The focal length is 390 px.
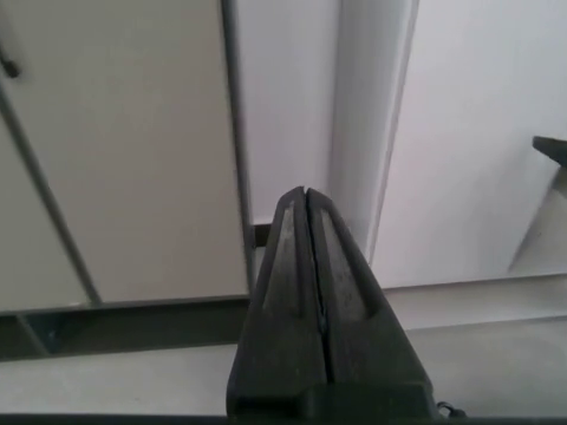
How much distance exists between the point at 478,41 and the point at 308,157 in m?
0.507

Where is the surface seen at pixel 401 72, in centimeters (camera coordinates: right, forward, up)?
(16.3, 54.3, 19.4)

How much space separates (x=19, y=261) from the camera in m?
0.665

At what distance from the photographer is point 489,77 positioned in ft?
1.813

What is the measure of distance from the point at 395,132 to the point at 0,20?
0.541m

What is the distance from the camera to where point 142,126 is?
552 mm

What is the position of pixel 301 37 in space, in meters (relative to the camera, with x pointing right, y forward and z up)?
(0.038, 0.814, 0.366)

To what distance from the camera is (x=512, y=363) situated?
84.4cm

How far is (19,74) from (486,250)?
32.65 inches

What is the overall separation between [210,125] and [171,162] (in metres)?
0.085

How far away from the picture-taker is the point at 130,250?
677 millimetres

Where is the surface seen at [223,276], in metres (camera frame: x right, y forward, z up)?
(-0.114, 0.738, -0.124)

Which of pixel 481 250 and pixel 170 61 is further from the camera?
pixel 481 250

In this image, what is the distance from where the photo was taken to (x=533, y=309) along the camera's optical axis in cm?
90.7

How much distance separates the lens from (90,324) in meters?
0.853

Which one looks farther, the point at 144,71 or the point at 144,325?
the point at 144,325

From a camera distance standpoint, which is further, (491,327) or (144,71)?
(491,327)

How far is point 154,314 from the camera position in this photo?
87.1cm

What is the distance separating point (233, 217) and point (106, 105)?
0.259m

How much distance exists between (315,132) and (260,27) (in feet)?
0.882

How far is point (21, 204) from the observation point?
0.602 m
